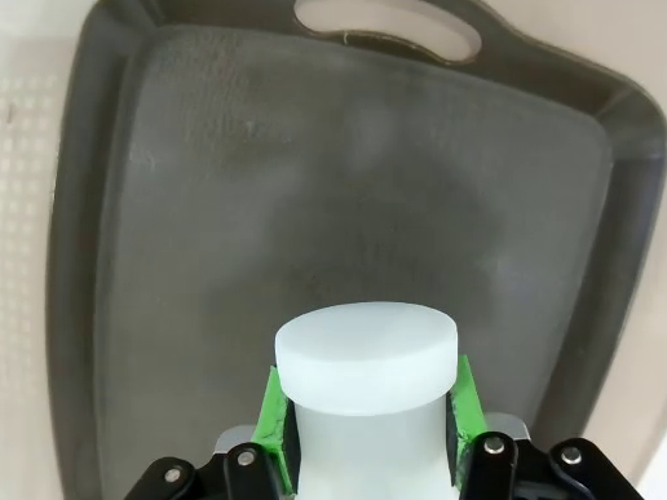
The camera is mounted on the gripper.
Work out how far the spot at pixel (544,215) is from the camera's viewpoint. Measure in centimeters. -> 21.1 cm
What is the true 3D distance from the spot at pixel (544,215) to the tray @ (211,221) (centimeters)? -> 16.2 cm
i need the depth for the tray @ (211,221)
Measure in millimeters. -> 223 mm
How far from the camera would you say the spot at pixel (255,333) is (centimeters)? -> 23.2 cm
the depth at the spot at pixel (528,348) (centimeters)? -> 22.3 cm
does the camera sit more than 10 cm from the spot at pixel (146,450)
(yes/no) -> yes
